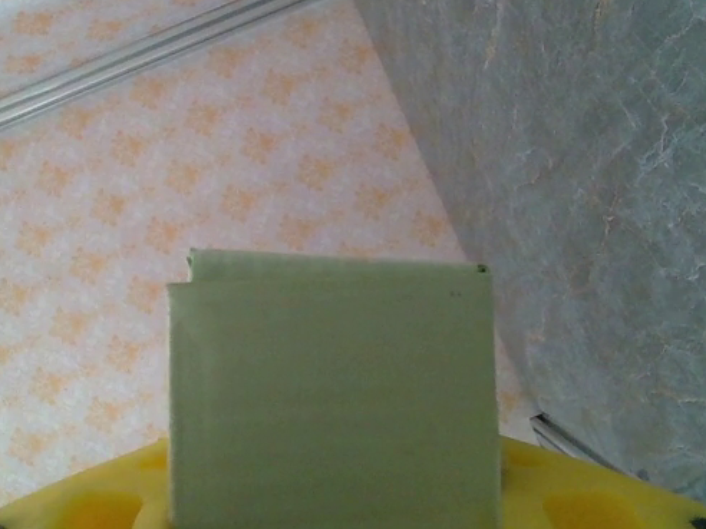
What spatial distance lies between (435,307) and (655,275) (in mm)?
326

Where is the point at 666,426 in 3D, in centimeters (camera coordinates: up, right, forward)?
(-11.8, 22.9, 41.6)

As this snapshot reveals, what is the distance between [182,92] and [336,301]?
85.2 centimetres

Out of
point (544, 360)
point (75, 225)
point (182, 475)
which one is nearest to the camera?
point (182, 475)

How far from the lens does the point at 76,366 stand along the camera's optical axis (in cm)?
82.8

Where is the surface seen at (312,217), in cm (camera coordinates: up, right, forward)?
(7.2, -6.2, 84.1)

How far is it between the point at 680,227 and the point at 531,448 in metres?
0.265

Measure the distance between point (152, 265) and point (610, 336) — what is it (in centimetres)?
63.6

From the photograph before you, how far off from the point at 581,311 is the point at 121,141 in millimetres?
686

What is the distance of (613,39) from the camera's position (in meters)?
0.286

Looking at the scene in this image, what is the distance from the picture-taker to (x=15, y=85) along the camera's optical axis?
0.784 m

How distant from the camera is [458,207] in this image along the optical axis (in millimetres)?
739

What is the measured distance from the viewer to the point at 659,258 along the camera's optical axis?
331 millimetres

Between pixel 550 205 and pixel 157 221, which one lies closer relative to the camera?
pixel 550 205

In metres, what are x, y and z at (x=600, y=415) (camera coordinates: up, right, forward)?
(-0.144, 0.236, 0.543)

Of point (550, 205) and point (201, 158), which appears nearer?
point (550, 205)

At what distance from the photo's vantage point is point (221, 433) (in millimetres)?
66

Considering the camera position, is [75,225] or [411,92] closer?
[411,92]

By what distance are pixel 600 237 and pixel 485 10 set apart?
18.7cm

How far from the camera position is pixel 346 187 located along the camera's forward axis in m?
0.843

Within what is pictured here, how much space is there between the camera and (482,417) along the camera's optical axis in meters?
0.069

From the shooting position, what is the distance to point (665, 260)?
0.327m

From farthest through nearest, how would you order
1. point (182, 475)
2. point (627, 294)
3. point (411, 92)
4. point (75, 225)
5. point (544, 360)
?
point (75, 225) → point (411, 92) → point (544, 360) → point (627, 294) → point (182, 475)
